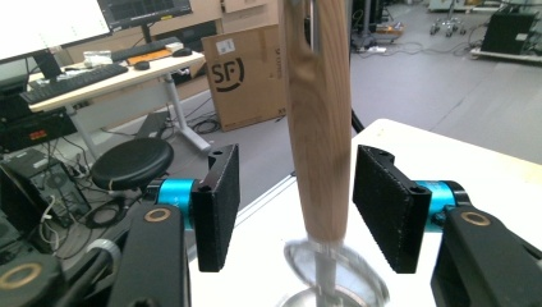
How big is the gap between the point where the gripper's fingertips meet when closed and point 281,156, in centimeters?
161.4

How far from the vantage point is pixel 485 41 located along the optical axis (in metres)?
2.56

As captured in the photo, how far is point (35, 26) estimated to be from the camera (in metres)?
1.22

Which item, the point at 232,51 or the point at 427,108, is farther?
the point at 427,108

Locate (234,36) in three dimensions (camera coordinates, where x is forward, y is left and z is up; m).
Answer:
(1.704, 0.226, 0.720)

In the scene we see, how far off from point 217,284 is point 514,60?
10.903 ft

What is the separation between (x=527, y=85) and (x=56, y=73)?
314.6 cm

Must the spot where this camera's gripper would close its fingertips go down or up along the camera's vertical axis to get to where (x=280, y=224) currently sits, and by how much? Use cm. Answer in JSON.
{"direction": "down", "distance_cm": 12.0}

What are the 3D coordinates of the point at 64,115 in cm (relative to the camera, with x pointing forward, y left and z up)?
(211.0, 158.4, 28.9)

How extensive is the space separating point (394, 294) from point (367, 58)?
9.914 ft

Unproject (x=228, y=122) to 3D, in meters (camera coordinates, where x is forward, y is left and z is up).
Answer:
(2.007, 0.311, 0.226)

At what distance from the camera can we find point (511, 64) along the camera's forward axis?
2484 millimetres

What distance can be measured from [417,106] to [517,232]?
1830mm

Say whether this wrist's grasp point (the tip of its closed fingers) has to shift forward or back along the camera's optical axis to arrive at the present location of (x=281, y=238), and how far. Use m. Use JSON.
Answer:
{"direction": "forward", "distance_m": 0.359}

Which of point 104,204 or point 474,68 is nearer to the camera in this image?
point 104,204

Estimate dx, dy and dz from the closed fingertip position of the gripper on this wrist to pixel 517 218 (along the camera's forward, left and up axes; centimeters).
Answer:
(34.5, -40.0, -10.0)

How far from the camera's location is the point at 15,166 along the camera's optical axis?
1278 millimetres

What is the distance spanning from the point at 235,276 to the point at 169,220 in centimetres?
40.0

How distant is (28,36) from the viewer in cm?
121.8

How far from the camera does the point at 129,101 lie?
1.71 meters

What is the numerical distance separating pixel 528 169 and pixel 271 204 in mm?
516

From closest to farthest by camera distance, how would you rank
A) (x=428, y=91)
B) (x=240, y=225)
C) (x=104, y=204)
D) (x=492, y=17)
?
1. (x=240, y=225)
2. (x=104, y=204)
3. (x=428, y=91)
4. (x=492, y=17)

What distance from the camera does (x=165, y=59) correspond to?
1.46 metres

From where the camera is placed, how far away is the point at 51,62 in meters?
1.33

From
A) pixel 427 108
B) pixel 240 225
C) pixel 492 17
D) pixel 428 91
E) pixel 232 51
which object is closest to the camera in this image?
pixel 240 225

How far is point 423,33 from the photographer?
347.3cm
